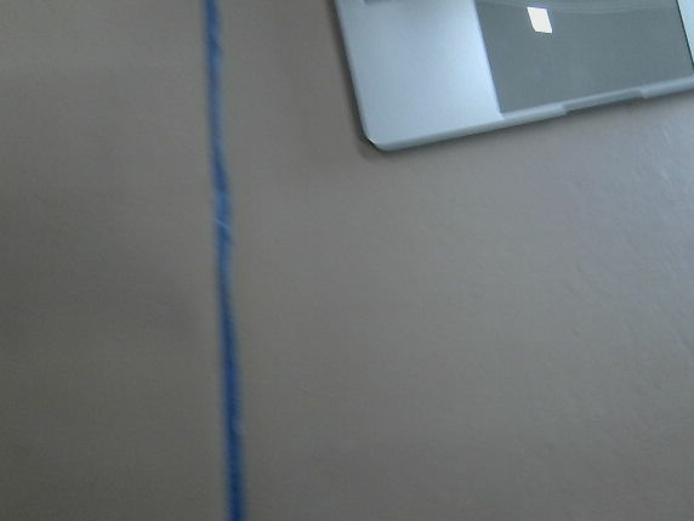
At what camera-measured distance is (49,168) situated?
0.335 meters

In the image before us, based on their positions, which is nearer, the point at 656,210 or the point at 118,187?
the point at 118,187

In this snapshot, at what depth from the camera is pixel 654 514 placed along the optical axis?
1.152 feet

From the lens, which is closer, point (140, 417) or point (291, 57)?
point (140, 417)

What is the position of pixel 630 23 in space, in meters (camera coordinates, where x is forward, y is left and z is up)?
(0.371, -0.187, 0.156)

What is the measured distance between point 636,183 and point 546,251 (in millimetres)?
76

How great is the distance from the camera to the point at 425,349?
346 mm

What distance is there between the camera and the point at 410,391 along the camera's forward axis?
344 millimetres

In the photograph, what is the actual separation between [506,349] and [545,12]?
21.9cm

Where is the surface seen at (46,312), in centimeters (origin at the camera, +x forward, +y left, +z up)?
(32.9, 17.5, -3.0)

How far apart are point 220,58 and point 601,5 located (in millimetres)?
250

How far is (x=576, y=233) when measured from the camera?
360mm

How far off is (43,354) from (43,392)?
0.073ft

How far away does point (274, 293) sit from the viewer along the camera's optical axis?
34.1 centimetres

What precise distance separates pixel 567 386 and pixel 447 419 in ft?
0.260

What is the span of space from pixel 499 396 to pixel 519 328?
0.044 meters

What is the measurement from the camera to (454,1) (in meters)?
0.362

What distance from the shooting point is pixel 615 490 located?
0.350 m

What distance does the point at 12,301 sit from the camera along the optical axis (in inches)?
12.92

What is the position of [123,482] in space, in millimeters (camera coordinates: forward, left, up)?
(326, 129, -129)

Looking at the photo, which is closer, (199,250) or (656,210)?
(199,250)
